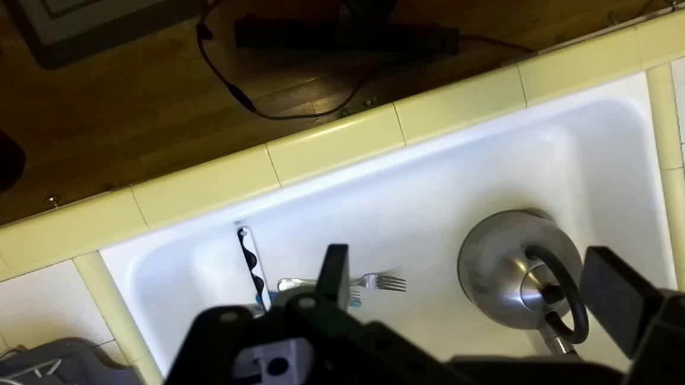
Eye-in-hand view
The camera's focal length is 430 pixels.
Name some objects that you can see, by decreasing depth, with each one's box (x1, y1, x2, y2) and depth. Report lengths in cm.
1. silver fork: [277, 271, 406, 292], 74.1 cm
2. white sink: [101, 74, 676, 374], 71.2 cm
3. black and white knife: [237, 226, 271, 312], 67.9 cm
4. silver metal kettle: [458, 210, 588, 354], 65.4 cm

